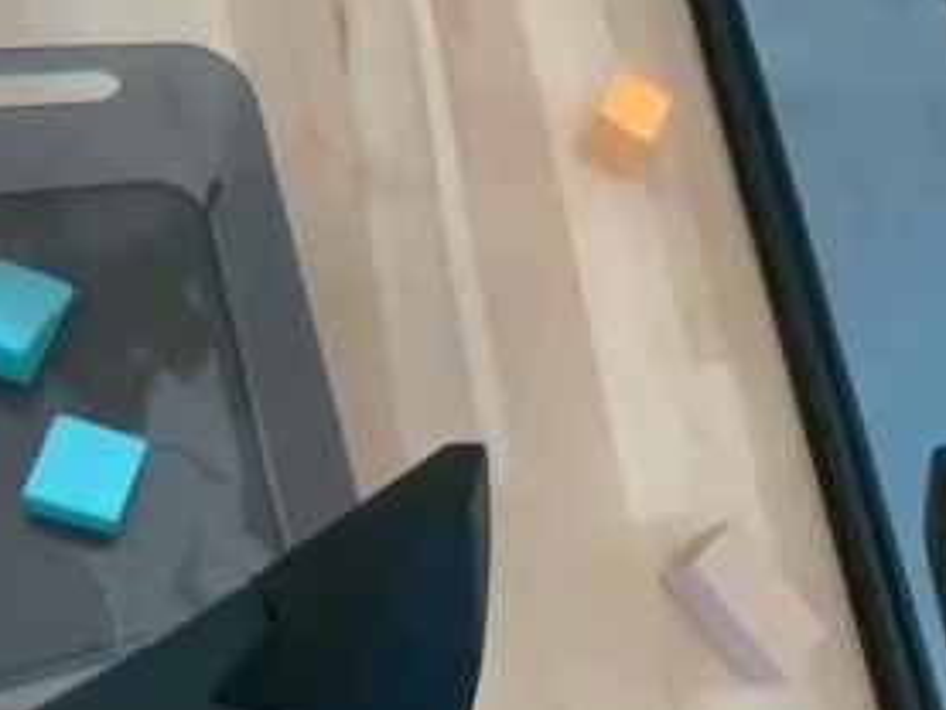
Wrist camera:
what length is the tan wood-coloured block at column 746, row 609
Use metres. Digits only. 0.069
